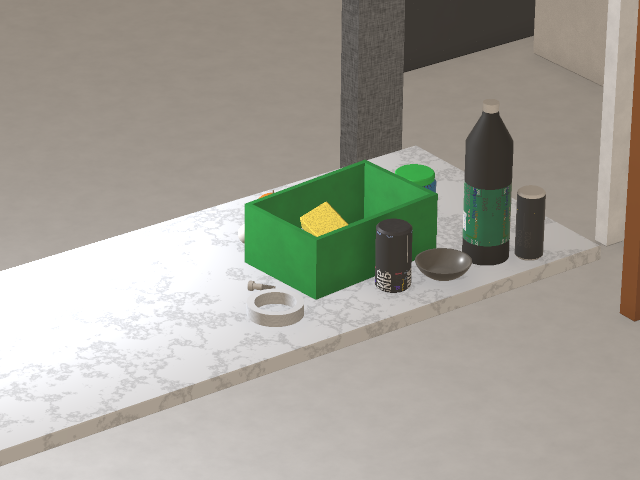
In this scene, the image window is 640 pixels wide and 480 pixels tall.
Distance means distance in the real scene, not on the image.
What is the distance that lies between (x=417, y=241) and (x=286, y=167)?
217.9cm

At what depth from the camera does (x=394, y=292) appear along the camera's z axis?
17.066 ft

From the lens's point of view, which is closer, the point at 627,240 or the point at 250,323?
the point at 250,323

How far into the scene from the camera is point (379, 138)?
23.634 feet

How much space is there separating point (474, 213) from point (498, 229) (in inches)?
2.15

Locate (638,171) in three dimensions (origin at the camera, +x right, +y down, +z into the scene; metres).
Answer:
(0.728, -0.156, 6.546)

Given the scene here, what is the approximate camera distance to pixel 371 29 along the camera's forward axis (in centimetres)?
705.3

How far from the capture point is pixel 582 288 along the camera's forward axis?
6.858 metres

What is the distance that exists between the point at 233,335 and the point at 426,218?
1.571 feet

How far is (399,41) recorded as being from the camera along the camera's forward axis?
7.124 meters

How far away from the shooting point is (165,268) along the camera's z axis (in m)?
5.285

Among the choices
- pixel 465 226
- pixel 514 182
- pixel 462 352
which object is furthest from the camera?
pixel 514 182

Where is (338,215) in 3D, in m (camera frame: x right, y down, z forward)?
(0.034, -0.045, 5.245)

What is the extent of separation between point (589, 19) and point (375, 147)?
1.012 metres

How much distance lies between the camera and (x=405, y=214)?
5.261 m

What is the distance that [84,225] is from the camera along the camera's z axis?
281.32 inches
